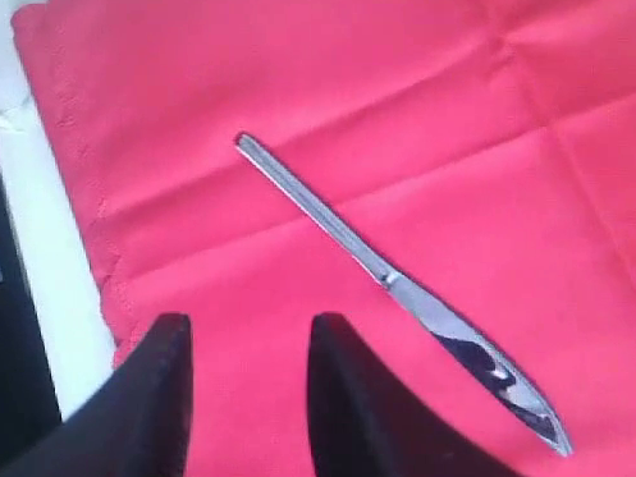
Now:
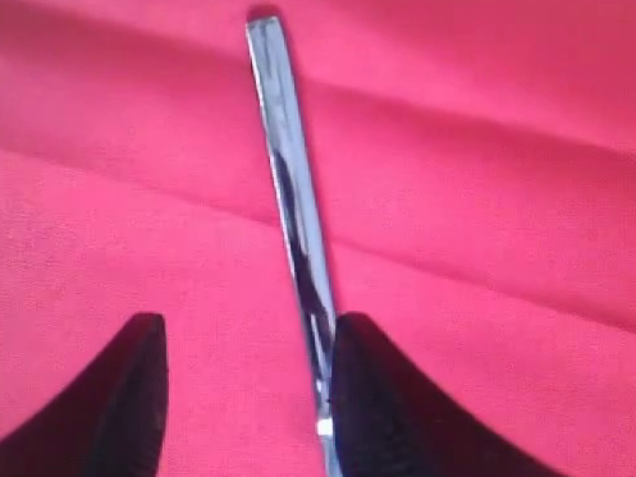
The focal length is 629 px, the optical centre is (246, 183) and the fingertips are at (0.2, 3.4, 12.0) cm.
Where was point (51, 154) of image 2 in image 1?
[194, 250]
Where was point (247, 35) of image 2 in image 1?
[238, 148]
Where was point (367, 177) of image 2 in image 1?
[327, 166]
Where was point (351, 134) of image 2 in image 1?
[307, 154]
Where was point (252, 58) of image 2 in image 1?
[245, 154]
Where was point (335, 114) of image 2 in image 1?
[295, 151]
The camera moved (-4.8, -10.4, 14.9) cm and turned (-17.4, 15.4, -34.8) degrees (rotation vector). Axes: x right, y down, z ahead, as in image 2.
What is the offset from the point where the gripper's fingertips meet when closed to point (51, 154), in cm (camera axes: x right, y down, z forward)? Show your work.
In image 1: (194, 250)
Lens distortion: small
With the camera's turn undone = (194, 250) rotated by (17.4, -15.4, 34.8) degrees = (50, -34)
Disparity in y = -34 - 154 = -188 px
Pixels from centre = -34 - 183 = -217 px
Depth = (focal length · move down - pixels from centre · move ahead) / disparity = (629 · (-10.4) - (-217) · 14.9) / (-188) = (-6541.6 - (-3233.3)) / (-188) = -3308.3 / (-188) = 17.6 cm
Right of the camera = (x - centre x) · depth / focal length = (51 - 246) · 17.6 / 629 = -5.5 cm
Down from the camera = (y - centre y) · depth / focal length = (154 - 183) · 17.6 / 629 = -0.8 cm
From the fingertips = (right, down, depth) - fingertips = (-5.5, -0.8, 17.6) - (0.2, 3.4, 12.0) = (-5.7, -4.2, 5.6) cm
If I closed now, would that point be between the fingertips? no
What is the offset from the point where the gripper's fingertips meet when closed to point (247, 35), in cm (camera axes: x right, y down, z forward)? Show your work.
In image 1: (238, 148)
Lens distortion: small
With the camera's turn undone = (238, 148) rotated by (17.4, -15.4, 34.8) degrees = (153, -98)
Disparity in y = -98 - 35 = -133 px
Pixels from centre = -98 - 183 = -281 px
Depth = (focal length · move down - pixels from centre · move ahead) / disparity = (629 · (-10.4) - (-281) · 14.9) / (-133) = (-6541.6 - (-4186.9)) / (-133) = -2354.7 / (-133) = 17.7 cm
Right of the camera = (x - centre x) · depth / focal length = (247 - 246) · 17.7 / 629 = 0.0 cm
Down from the camera = (y - centre y) · depth / focal length = (35 - 183) · 17.7 / 629 = -4.2 cm
From the fingertips = (right, down, depth) - fingertips = (0.0, -4.2, 17.7) - (0.2, 3.4, 12.0) = (-0.2, -7.6, 5.7) cm
If I closed now, would that point be between the fingertips? no
